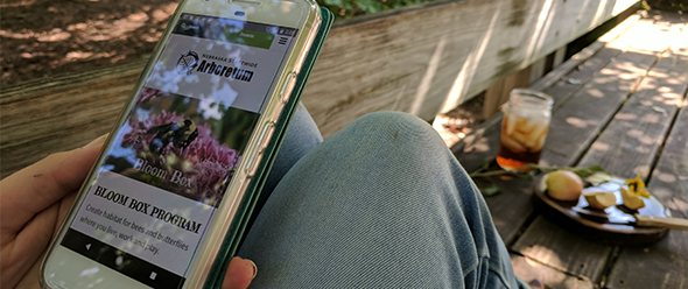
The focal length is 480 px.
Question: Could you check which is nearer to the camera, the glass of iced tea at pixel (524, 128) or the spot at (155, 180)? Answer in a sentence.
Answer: The spot at (155, 180) is nearer.

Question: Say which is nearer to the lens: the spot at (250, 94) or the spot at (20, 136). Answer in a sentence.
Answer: That's the spot at (250, 94).

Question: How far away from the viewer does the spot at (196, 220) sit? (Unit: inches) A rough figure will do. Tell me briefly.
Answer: 14 inches, roughly.

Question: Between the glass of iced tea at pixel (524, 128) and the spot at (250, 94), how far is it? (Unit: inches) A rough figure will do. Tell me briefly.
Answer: About 21 inches apart.

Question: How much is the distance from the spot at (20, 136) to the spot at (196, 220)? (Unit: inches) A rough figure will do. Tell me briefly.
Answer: Around 9 inches, point to point.

